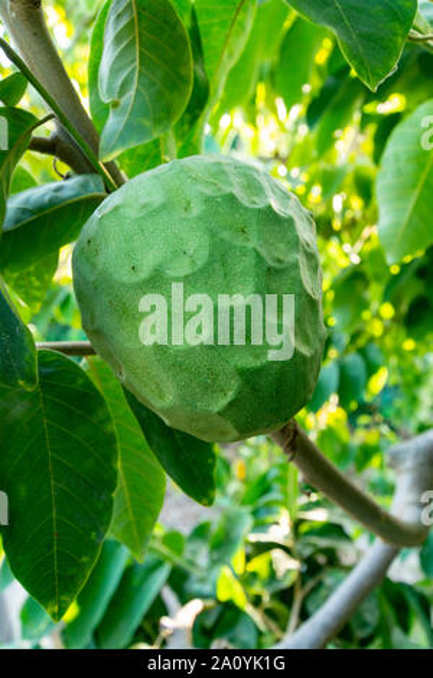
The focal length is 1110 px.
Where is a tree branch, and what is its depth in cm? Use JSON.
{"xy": [342, 600], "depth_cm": 62.4}
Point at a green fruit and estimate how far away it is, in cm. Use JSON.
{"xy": [210, 260], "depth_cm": 37.4}
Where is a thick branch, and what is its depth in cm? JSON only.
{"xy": [347, 491], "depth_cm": 51.3}
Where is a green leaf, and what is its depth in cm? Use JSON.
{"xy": [130, 468], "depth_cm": 51.3}
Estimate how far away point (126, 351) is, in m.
0.38
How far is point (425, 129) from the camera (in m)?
0.60
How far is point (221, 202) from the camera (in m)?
0.39
